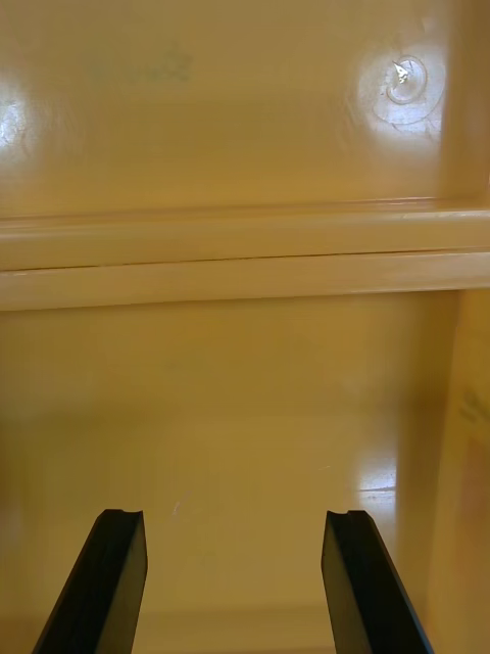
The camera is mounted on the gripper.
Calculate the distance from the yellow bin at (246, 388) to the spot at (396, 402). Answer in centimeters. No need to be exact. ~9 cm
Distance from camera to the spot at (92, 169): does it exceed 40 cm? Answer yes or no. no
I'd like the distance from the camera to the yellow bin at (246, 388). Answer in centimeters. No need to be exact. ~24 cm
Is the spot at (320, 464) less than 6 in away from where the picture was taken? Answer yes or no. no
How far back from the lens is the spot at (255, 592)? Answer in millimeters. ~276 mm
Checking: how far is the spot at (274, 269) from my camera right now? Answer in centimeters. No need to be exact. ~15 cm
